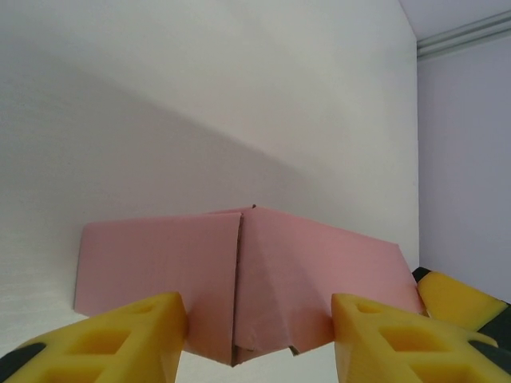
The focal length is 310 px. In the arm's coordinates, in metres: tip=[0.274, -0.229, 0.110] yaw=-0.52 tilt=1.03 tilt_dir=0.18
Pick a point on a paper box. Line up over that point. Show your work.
Paper box: at (271, 272)
Going straight down, the gripper lands at: (259, 307)
Error right in the image ≈ -0.003 m
Error up in the image ≈ 0.011 m
Image right, in the arm's axes = (cos(yaw), sin(yaw)) = (cos(-0.52), sin(-0.52)) = (0.868, -0.497)
Image up, in the arm's axes = (-sin(yaw), cos(yaw)) = (0.497, 0.868)
Move = error right × image right + error up × image up = -0.003 × (0.868, -0.497) + 0.011 × (0.497, 0.868) = (0.003, 0.011) m
Goal = tip + move = (0.274, -0.229) + (0.003, 0.011) = (0.277, -0.218) m
Distance to move = √(0.003² + 0.011²) = 0.011 m
Lined up already (within 0.02 m)? 0.011 < 0.02, so yes
